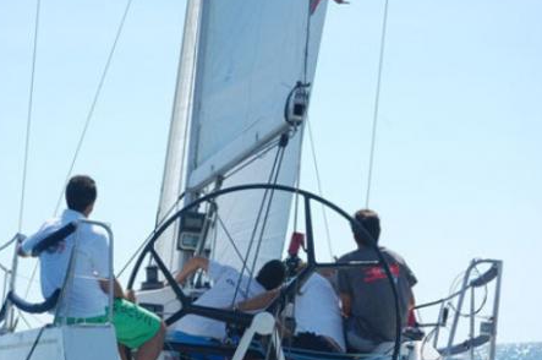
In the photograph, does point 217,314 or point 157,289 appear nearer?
point 217,314

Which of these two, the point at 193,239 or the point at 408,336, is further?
the point at 193,239

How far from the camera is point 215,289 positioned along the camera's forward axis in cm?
1517

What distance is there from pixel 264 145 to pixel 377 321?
241cm

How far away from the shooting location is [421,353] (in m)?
15.1

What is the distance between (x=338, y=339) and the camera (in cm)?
1525

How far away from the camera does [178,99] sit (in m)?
26.1

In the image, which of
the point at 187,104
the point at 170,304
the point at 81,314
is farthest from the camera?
the point at 187,104

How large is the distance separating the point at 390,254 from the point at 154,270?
3.14m

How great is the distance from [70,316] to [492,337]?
2.15m

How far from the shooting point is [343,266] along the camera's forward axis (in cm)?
1461

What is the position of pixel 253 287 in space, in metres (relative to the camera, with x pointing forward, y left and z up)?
(15.24, 0.09, -0.57)

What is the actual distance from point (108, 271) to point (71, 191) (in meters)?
0.56

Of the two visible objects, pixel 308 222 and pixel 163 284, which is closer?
pixel 308 222

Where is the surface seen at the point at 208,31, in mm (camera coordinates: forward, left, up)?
(19345, 420, 1001)

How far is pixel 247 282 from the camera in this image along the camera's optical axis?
49.9 ft

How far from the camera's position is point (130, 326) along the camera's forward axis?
14075 millimetres

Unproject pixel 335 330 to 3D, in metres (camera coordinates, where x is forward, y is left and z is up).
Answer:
(15.24, -0.34, -0.80)

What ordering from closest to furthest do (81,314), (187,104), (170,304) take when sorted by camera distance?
(81,314)
(170,304)
(187,104)

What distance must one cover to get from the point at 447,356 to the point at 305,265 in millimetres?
1080

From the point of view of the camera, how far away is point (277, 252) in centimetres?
2272

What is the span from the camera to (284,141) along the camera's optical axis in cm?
1638

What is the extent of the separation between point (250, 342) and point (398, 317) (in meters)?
1.11
